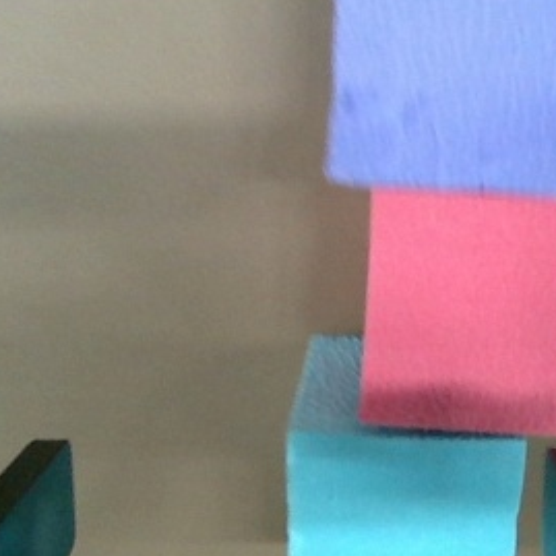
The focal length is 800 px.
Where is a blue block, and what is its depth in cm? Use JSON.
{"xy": [402, 515], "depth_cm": 19.9}
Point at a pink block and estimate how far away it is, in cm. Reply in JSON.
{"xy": [492, 290], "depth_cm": 17.8}
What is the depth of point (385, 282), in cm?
18.0
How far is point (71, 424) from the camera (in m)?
0.265
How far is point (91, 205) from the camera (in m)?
0.245
